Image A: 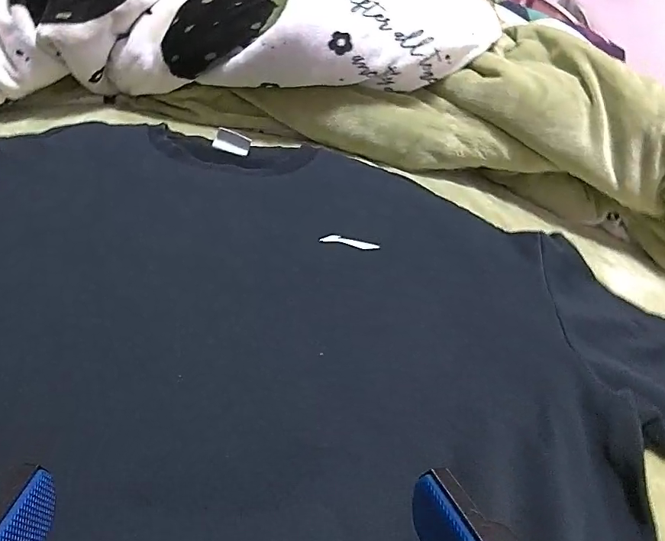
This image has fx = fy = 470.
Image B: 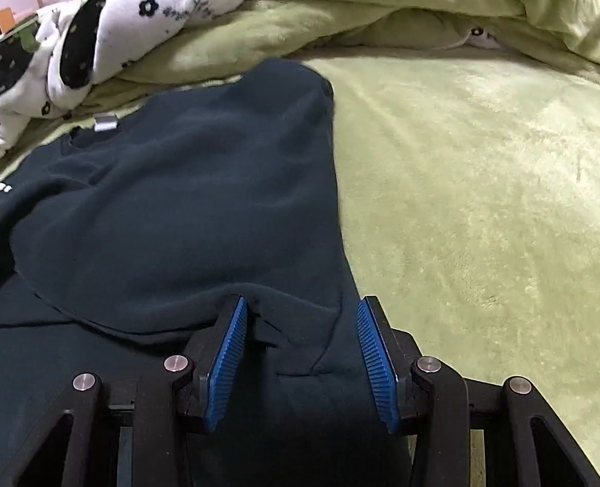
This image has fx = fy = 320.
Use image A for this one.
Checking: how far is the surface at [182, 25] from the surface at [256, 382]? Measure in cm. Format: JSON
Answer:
{"value_cm": 43.3}
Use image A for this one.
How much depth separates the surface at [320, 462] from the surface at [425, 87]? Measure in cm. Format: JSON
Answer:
{"value_cm": 35.1}
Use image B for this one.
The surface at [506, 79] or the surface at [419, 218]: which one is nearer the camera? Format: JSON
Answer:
{"value": "surface at [419, 218]"}
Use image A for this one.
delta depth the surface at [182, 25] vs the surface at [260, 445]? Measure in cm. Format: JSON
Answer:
{"value_cm": 27.1}
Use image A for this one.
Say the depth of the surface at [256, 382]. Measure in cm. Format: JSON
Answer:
{"value_cm": 22.5}
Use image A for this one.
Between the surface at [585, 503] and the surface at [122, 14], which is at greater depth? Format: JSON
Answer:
{"value": "surface at [122, 14]"}
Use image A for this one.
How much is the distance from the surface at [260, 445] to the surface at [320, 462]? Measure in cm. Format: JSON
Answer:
{"value_cm": 2.8}
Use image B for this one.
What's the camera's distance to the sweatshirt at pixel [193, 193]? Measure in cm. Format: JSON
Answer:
{"value_cm": 15.6}
